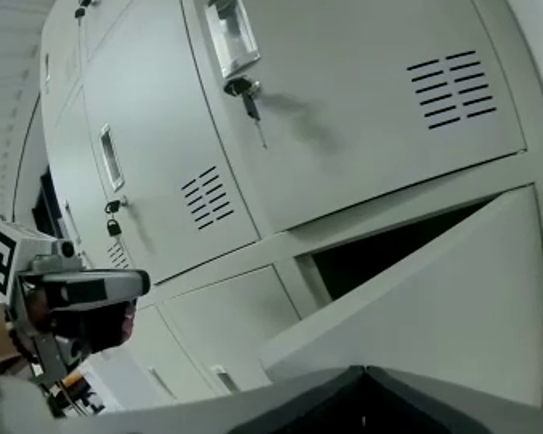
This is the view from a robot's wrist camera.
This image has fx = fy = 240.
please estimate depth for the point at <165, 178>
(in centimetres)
About 34.8 centimetres
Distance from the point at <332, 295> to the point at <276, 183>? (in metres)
About 0.155 metres
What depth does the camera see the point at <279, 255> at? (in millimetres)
About 283 millimetres
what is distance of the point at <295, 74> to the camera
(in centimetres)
About 21.6 centimetres
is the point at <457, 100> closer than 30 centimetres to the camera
Yes
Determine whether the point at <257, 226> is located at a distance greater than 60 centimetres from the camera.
No
